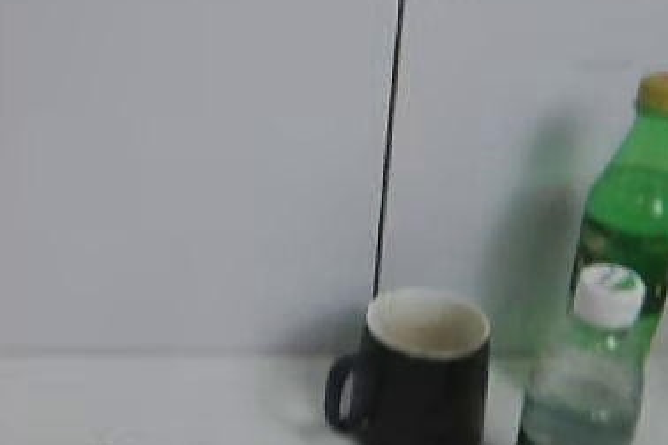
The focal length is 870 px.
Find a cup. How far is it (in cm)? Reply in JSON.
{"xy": [414, 377], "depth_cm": 54.5}
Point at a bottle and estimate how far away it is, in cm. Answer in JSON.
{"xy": [585, 385], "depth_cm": 46.6}
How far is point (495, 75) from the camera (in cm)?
59.2
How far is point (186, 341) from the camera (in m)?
0.678
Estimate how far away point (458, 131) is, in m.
0.610
